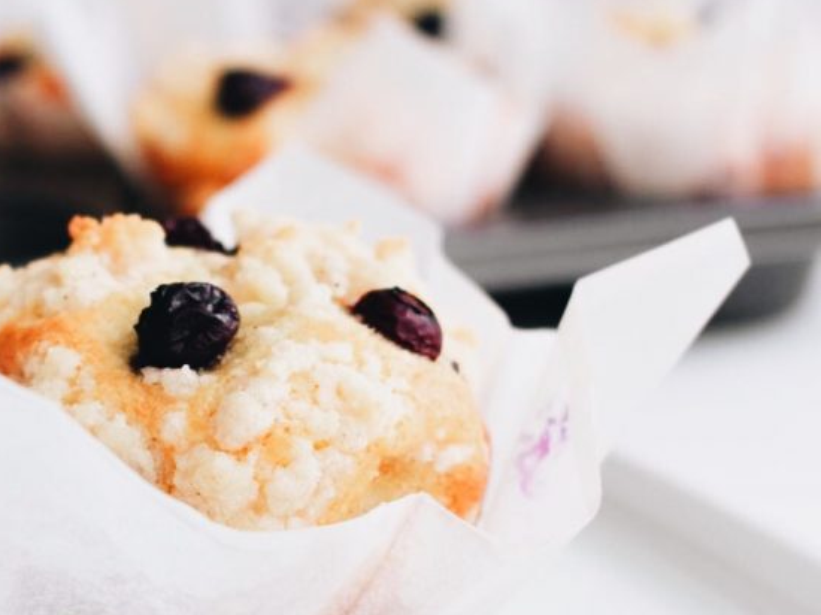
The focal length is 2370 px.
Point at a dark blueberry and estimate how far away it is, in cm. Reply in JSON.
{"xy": [185, 326], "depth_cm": 29.5}
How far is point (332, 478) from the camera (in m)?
0.293
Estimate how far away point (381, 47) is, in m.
0.447
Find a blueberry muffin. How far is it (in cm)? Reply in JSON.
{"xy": [241, 363], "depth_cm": 29.8}
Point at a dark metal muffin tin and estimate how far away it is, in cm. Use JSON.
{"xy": [626, 230], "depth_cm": 44.7}
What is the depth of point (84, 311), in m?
0.302
